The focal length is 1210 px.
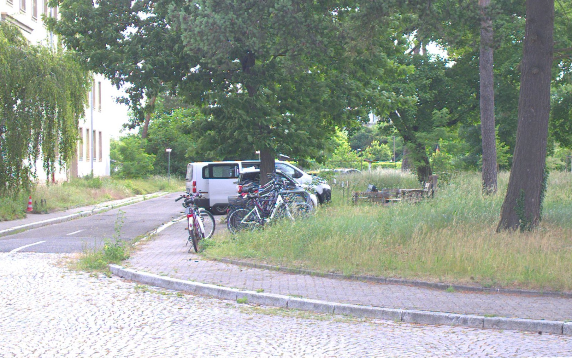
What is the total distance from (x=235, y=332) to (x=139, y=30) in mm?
25066

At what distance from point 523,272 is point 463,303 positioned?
71.6 inches

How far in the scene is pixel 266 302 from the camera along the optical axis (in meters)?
14.3

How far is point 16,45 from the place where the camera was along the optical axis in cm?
4356

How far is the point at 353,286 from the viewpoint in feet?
49.1

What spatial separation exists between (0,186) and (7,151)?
1.34m

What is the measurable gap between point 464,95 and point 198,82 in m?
23.9

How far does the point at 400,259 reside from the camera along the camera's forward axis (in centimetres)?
1593

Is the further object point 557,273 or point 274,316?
point 557,273

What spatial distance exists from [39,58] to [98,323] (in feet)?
107

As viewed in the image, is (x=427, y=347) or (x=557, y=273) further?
(x=557, y=273)

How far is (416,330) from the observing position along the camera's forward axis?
463 inches

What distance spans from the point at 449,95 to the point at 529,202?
3903cm

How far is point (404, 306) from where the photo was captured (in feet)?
43.1

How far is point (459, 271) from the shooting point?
594 inches

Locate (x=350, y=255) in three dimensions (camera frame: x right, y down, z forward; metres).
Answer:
(0.91, 1.06, 17.06)

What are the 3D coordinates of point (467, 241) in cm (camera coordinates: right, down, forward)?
(279, 95, 1858)

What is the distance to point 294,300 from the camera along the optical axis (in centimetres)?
1393

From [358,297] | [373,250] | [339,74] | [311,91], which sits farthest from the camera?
[339,74]

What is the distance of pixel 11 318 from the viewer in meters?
12.4

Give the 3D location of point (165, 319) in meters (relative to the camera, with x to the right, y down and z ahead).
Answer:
(-1.23, 1.42, 12.38)

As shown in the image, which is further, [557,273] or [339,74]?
[339,74]

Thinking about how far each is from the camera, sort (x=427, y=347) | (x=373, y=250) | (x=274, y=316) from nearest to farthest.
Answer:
(x=427, y=347)
(x=274, y=316)
(x=373, y=250)
